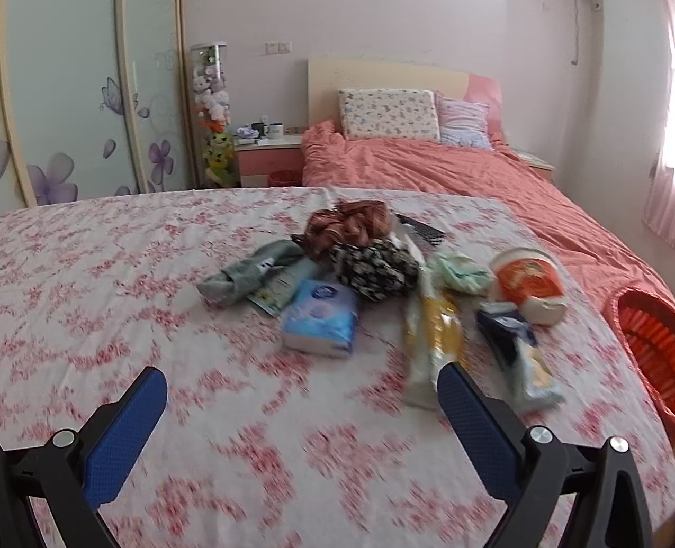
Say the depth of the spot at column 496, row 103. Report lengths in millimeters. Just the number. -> 2078
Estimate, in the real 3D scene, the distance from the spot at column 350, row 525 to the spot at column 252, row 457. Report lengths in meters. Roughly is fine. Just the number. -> 0.07
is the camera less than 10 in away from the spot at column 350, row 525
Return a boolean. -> true
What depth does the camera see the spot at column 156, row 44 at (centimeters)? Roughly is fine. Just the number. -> 135
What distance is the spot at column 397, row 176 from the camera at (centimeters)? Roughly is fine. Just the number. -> 138
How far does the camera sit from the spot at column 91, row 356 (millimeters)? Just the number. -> 218
